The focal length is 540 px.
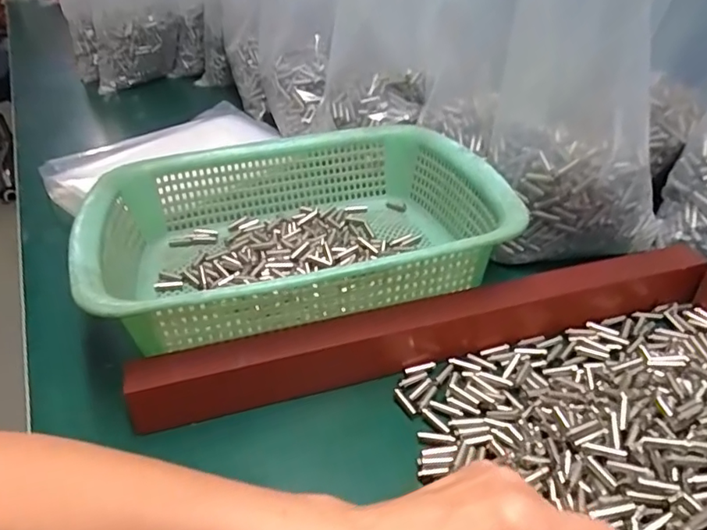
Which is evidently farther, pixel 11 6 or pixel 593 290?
pixel 11 6

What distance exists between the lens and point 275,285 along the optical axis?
1.010 ft

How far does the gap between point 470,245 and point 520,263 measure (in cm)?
12.3

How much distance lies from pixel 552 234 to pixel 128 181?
0.35 meters

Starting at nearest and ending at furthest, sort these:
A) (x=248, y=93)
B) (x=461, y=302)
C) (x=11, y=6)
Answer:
(x=461, y=302) → (x=248, y=93) → (x=11, y=6)

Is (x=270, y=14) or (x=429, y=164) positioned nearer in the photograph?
(x=429, y=164)

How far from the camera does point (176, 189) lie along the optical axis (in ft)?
1.55

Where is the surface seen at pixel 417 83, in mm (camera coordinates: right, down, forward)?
(65, -182, 541)

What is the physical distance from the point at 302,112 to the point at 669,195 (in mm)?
403

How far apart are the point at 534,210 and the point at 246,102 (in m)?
0.50

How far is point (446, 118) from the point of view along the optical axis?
0.49 m

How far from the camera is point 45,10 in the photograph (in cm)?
152.3

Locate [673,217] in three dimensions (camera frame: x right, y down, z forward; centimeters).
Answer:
(26.5, -4.0, 44.5)

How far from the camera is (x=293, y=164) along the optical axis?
1.621ft

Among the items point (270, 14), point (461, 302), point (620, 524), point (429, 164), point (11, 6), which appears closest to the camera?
point (620, 524)

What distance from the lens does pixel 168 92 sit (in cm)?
88.7

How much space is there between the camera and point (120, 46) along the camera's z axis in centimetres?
81.4

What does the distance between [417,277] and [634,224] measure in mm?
193

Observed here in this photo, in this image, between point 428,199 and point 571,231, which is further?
point 428,199

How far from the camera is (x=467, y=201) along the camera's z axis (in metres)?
0.43

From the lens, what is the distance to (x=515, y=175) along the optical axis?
41.0 cm

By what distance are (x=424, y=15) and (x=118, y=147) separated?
13.90 inches

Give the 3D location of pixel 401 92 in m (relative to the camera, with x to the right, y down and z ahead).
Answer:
(0.049, -0.177, 0.551)
